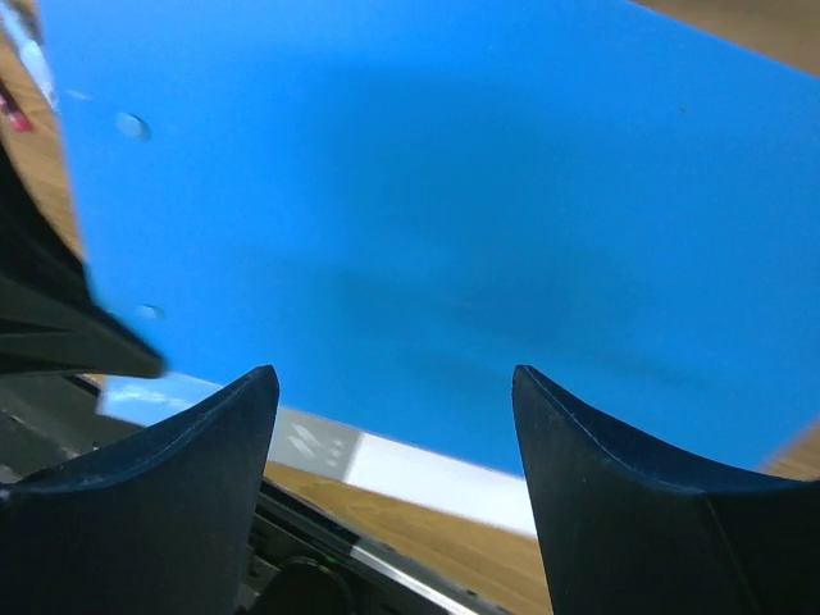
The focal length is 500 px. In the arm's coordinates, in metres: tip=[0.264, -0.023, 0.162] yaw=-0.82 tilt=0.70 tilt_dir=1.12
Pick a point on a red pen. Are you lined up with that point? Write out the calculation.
Red pen: at (23, 124)
Where the gripper would land if it went straight down: (429, 339)
Error right in the picture: about -0.328 m
Error up in the picture: about 0.105 m
Picture right, in the arm's axes = (cos(yaw), sin(yaw)) = (cos(-0.82), sin(-0.82)) = (0.682, -0.731)
Picture up, in the arm's axes = (-sin(yaw), cos(yaw)) = (0.731, 0.682)
Move = error right * picture right + error up * picture up = -0.328 * (0.682, -0.731) + 0.105 * (0.731, 0.682) = (-0.147, 0.311) m
Goal = tip + move = (0.264, -0.023) + (-0.147, 0.311) = (0.117, 0.288) m
Length of the move = sqrt((-0.147)^2 + 0.311^2) = 0.344 m
Lined up (within 0.02 m)? 0.344 >= 0.02, so no
